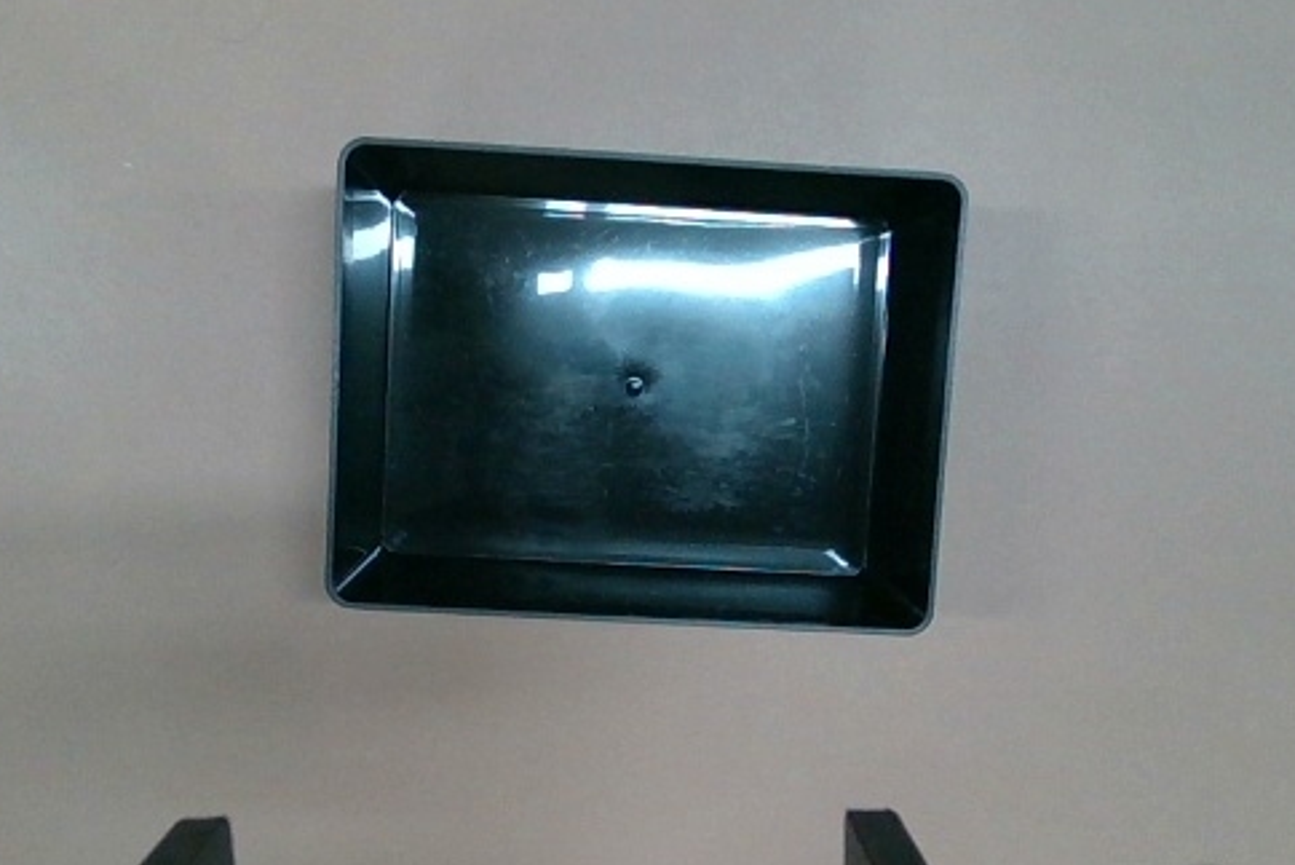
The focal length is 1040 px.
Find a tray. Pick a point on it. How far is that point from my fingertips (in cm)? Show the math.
Where the fingertips would meet: pixel (540, 828), depth ≈ 16.4 cm
Tray: pixel (640, 386), depth ≈ 64.1 cm
Forward = object depth - fingertip depth = 64.1 - 16.4 = 47.7 cm
Right of the fingertips ≈ 3.1 cm
Down from the fingertips ≈ -9.9 cm
Total distance = sqrt(forward^2 + right^2 + down^2) = sqrt(47.7^2 + 3.1^2 + (-9.9)^2) = 48.8 cm
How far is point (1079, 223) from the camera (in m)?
0.634
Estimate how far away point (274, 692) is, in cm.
65.5
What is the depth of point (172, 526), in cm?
64.5
